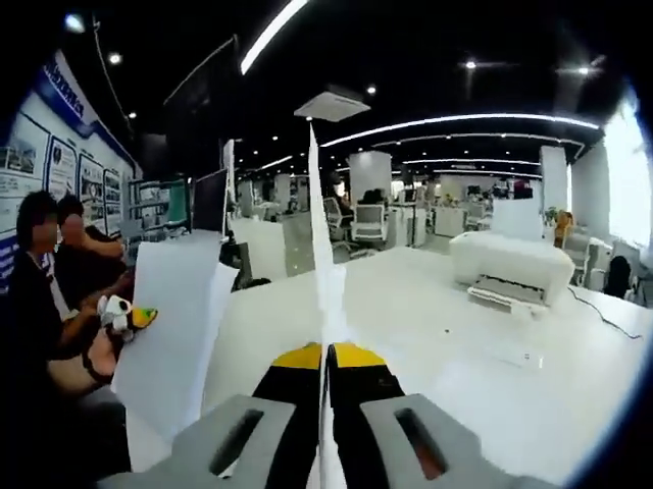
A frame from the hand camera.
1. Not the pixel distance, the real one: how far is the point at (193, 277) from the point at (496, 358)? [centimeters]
Approximately 52.2 cm.
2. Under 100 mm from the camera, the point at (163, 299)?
No.
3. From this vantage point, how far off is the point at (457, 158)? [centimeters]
Approximately 495.7 cm.
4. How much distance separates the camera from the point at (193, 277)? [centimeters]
Estimated at 25.8 cm.
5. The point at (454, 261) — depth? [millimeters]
Its depth is about 593 mm.
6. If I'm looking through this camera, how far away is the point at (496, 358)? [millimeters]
261 mm.
